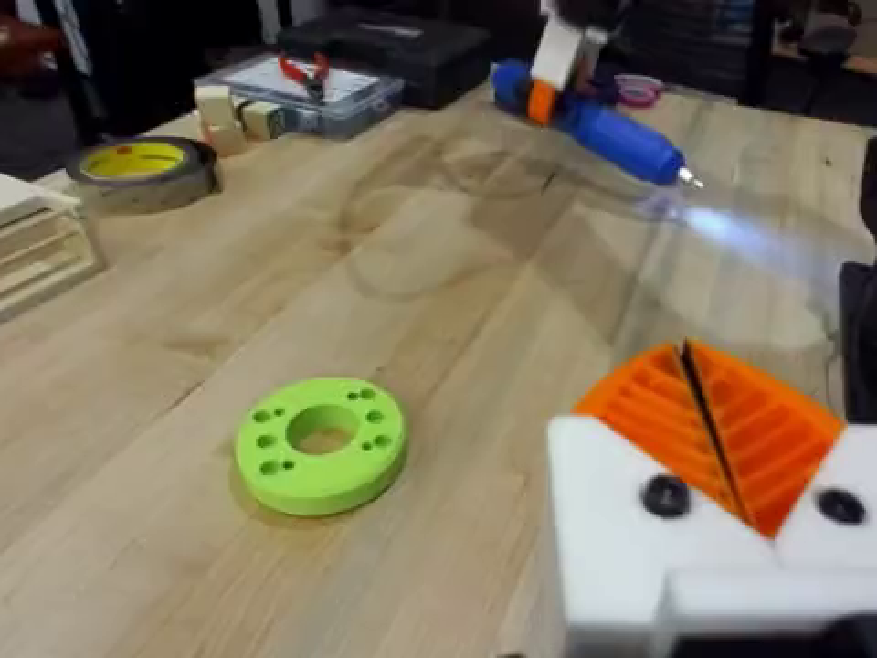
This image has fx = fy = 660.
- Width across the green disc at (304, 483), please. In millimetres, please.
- I'd estimate 86 mm.
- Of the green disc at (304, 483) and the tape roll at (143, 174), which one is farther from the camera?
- Probably the tape roll.
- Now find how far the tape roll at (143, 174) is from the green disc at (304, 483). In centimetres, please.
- ~41.6 cm
